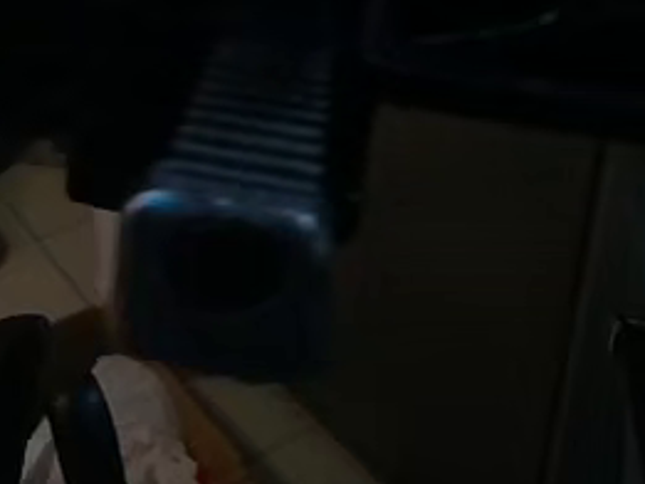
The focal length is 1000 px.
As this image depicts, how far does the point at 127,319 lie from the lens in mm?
89

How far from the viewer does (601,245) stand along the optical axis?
26.52 inches

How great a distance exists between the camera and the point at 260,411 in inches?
39.21

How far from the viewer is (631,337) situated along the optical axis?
4.04 inches

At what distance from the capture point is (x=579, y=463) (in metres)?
0.79

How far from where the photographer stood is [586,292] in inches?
27.66

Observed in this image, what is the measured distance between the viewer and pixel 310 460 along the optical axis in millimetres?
978

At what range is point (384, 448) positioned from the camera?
3.130ft
